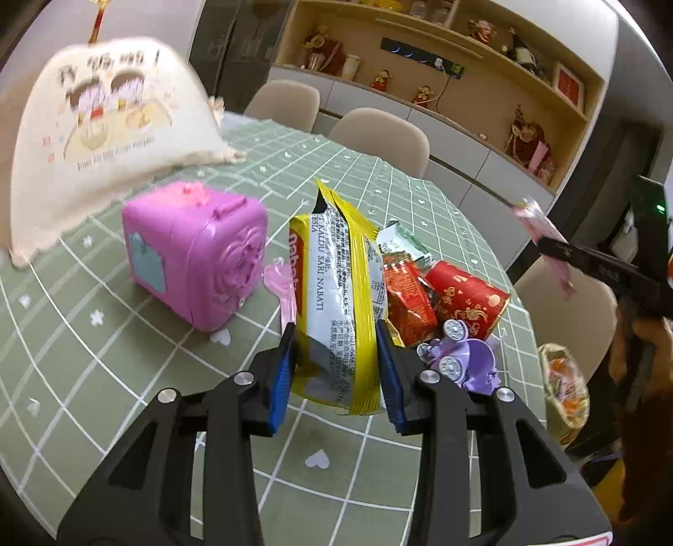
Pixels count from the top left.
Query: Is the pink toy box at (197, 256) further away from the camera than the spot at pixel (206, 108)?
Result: no
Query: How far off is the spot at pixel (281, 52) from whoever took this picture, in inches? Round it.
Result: 42 inches
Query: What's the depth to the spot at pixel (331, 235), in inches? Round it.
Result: 4 inches
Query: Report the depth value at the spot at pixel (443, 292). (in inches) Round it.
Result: 9 inches
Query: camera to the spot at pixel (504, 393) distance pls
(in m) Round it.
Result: 0.06 meters
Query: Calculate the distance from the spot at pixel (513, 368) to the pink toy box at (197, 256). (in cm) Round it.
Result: 33 centimeters
